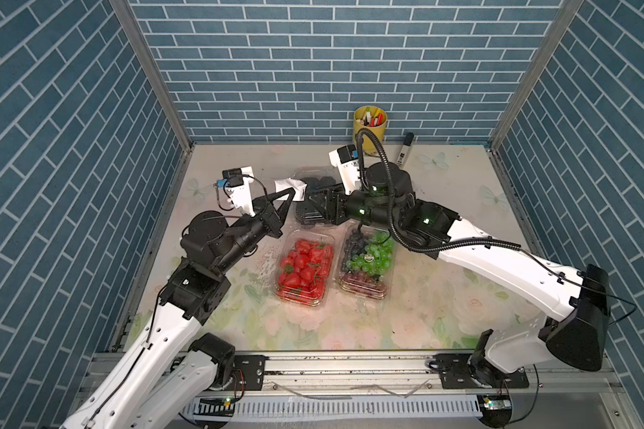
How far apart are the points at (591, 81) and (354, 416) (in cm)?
98.1
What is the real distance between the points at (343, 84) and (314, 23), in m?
0.22
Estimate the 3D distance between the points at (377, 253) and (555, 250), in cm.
54.5
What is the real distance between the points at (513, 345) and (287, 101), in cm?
91.8
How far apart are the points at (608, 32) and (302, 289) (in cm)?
96.3
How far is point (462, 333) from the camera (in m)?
0.82
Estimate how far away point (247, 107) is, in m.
1.14
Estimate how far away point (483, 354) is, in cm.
64.6
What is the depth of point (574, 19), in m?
0.88
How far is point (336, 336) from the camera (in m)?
0.81
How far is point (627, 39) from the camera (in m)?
0.72
